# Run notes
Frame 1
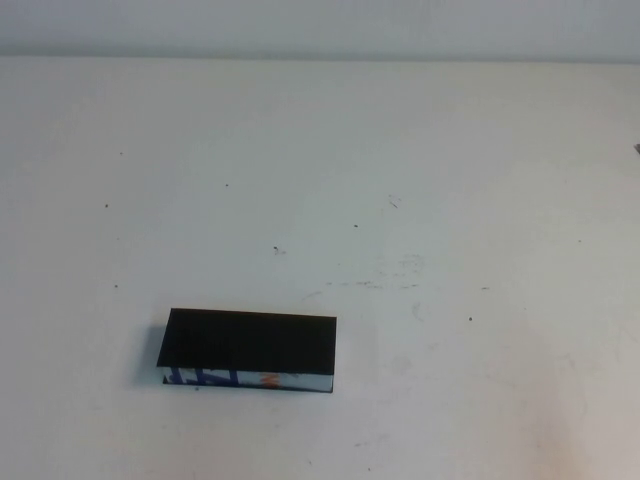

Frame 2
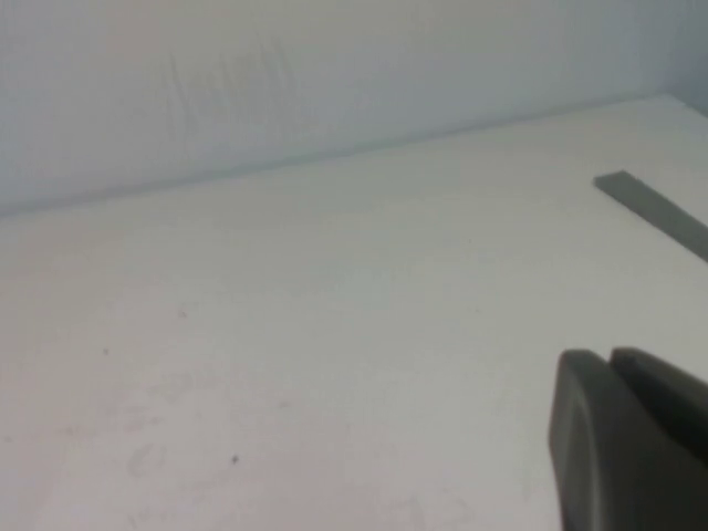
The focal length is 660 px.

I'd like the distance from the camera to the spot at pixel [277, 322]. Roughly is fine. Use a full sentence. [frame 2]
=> The spot at pixel [277, 322] lies at roughly 45 centimeters from the camera.
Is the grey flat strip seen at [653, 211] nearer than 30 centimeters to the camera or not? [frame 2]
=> No
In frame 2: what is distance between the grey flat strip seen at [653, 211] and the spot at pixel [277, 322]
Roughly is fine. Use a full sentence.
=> distance from the grey flat strip seen at [653, 211] to the spot at pixel [277, 322] is roughly 29 centimeters
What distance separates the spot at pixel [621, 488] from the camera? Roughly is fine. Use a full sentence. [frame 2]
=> The camera is separated from the spot at pixel [621, 488] by 7 centimeters.
